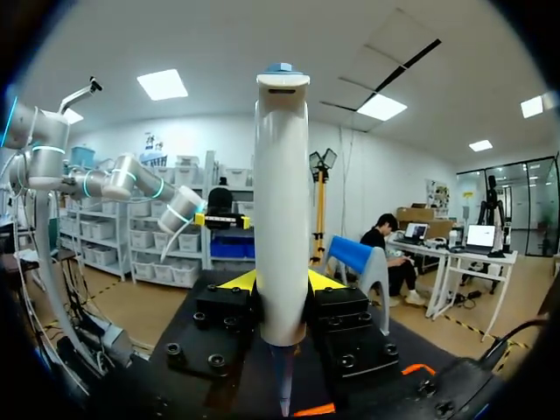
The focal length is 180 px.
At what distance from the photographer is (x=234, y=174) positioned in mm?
2217

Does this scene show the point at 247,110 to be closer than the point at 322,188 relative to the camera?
No

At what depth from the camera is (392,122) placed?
2.60 metres

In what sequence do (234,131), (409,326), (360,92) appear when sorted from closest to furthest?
(409,326) → (360,92) → (234,131)

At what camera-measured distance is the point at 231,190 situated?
2.12 metres

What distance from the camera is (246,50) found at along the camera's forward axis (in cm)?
133.2

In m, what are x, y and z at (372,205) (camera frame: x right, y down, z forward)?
(1.596, 0.016, 3.066)

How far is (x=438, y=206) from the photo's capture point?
346.0cm

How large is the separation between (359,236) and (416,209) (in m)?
1.39

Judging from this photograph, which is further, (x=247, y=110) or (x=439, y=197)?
(x=439, y=197)

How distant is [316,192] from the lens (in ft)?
9.27

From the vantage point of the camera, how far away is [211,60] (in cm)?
142.7

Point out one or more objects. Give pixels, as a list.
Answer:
- smooth white cylindrical pipette [282, 210]

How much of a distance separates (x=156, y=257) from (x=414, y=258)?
4.12 m

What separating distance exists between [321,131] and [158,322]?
11.398 feet

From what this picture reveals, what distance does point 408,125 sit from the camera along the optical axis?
100.61 inches

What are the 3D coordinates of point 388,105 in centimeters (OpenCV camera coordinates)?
(151.7, -142.5, 207.0)

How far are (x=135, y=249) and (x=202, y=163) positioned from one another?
162.0 cm
